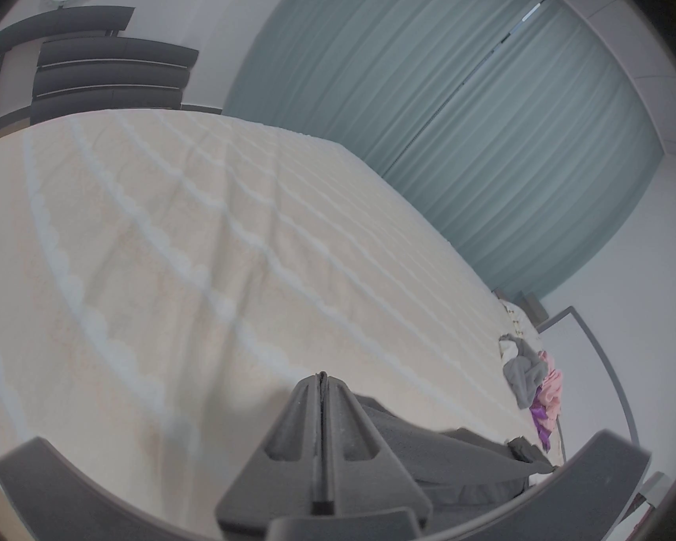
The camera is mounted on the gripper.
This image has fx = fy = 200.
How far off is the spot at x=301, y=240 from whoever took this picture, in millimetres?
248 mm
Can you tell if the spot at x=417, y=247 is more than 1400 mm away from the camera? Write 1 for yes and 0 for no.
0
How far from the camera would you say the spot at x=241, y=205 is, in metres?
0.220 m
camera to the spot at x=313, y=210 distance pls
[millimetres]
320 mm
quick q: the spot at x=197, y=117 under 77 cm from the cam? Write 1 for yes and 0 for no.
1
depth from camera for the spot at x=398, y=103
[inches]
46.1 in
